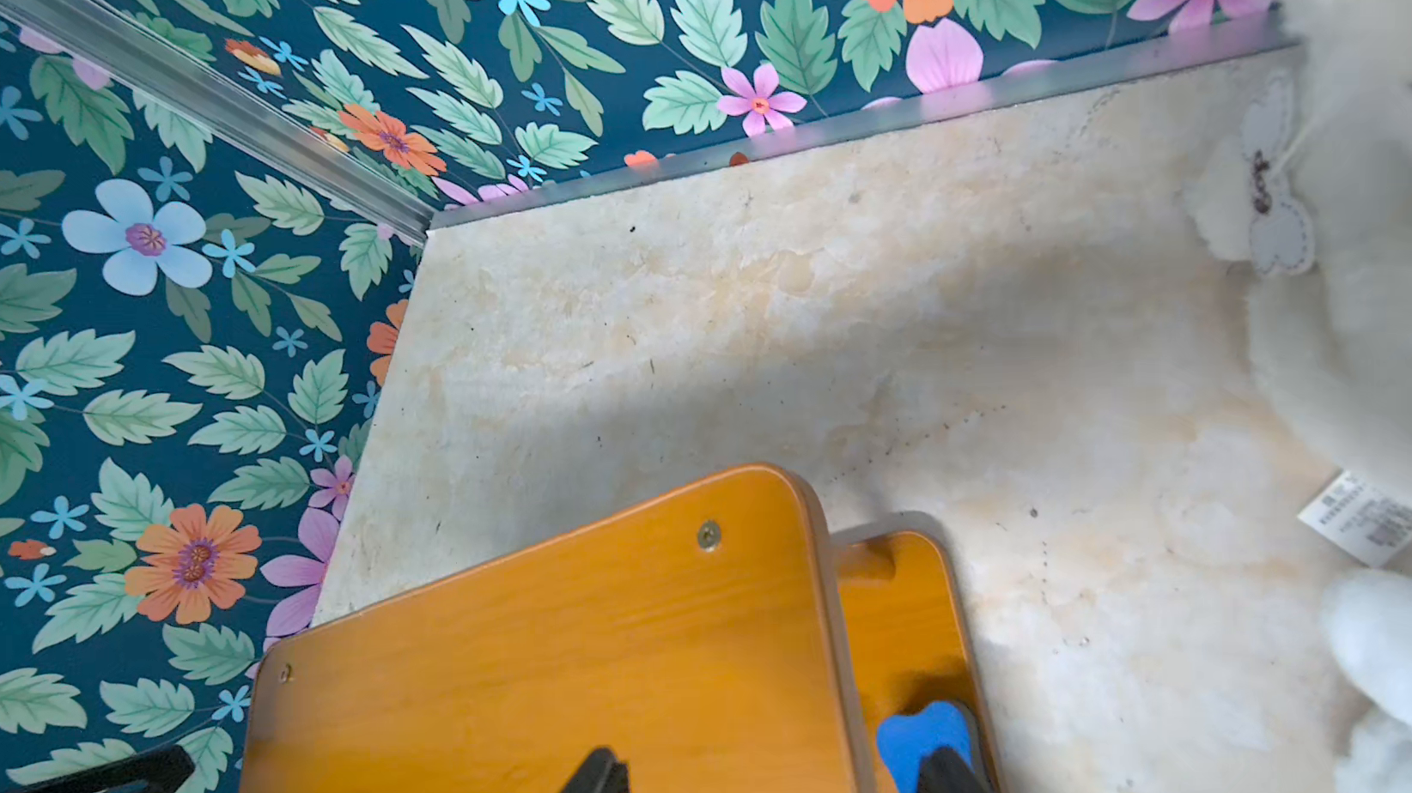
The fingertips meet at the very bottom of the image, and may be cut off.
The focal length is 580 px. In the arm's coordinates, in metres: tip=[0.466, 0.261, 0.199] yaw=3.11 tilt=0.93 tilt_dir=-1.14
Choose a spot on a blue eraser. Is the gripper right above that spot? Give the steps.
Blue eraser: pixel (915, 736)
Going straight down, the gripper lands at: (844, 752)
Offset right in the image ~ -0.019 m (measured parallel to the ground, though from here the point appears right of the landing spot)
Offset up in the image ~ -0.008 m (measured parallel to the ground, though from here the point appears above the landing spot)
Image right, in the arm's axes = (cos(yaw), sin(yaw)) = (cos(3.11), sin(3.11)) = (-1.000, 0.032)
Image up, in the arm's axes = (-sin(yaw), cos(yaw)) = (-0.032, -1.000)
Move = offset right * image right + offset up * image up = -0.019 * (-1.000, 0.032) + (-0.008) * (-0.032, -1.000) = (0.019, 0.007) m
Goal = tip + move = (0.466, 0.261) + (0.019, 0.007) = (0.485, 0.268) m
Distance to move = sqrt(0.019**2 + 0.007**2) = 0.02025 m
Lined up (within 0.02 m)? 0.02025 >= 0.02, so no
